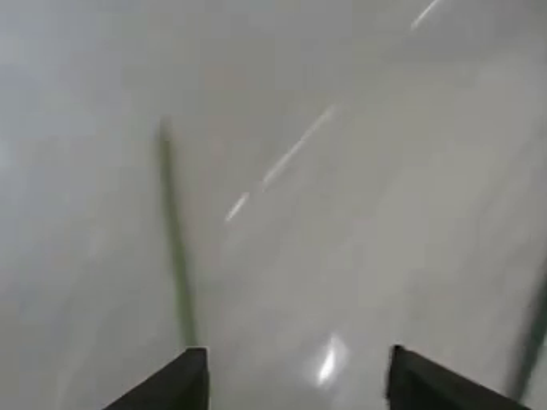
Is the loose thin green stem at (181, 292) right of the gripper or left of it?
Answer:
left
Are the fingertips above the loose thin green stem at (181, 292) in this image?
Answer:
no
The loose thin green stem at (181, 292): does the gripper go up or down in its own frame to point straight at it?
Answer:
down
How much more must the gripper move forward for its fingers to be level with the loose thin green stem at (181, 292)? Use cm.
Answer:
10.3
